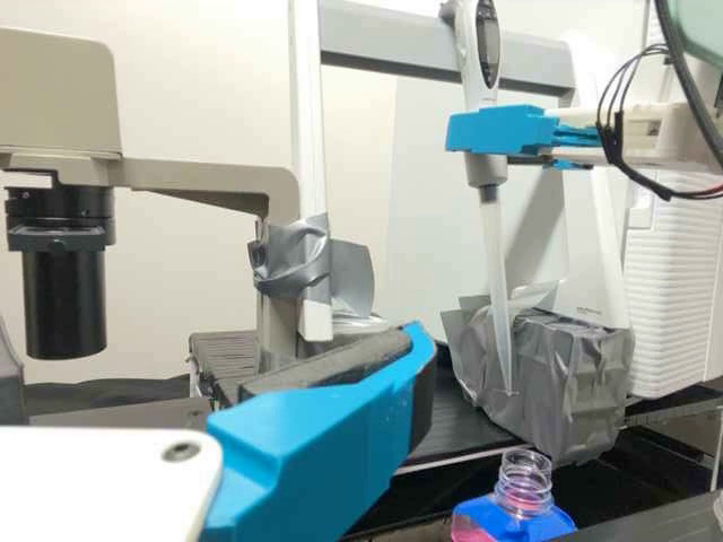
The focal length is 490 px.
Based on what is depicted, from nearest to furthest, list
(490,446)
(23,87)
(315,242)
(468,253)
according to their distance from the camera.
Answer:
(23,87)
(315,242)
(490,446)
(468,253)

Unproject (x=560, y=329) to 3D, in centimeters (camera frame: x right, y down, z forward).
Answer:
(18.7, 5.4, 46.5)

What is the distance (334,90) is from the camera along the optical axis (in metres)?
1.081

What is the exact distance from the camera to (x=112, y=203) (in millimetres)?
329

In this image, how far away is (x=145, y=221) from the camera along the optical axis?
1.006 meters

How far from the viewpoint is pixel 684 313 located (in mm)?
514

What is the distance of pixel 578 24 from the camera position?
0.504m

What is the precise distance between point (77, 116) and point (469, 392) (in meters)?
0.486

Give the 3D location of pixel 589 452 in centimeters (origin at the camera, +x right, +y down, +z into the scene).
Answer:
(22.2, 17.7, 48.7)

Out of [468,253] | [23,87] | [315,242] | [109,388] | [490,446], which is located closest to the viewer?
[23,87]

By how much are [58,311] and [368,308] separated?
197 mm

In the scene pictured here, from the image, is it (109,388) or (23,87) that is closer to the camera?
(23,87)

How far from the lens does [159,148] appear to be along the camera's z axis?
97.2 cm

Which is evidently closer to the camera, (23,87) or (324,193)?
(23,87)

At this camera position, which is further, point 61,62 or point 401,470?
point 401,470

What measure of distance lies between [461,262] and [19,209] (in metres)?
0.521

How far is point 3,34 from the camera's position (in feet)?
0.910

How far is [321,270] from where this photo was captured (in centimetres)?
36.3

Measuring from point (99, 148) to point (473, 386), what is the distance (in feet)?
1.528

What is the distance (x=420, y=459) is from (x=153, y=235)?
2.564ft

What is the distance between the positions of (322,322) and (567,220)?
281 mm

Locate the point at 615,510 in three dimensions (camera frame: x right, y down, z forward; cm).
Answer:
(34.8, 32.9, 68.4)

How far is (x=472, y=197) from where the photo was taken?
0.655 meters
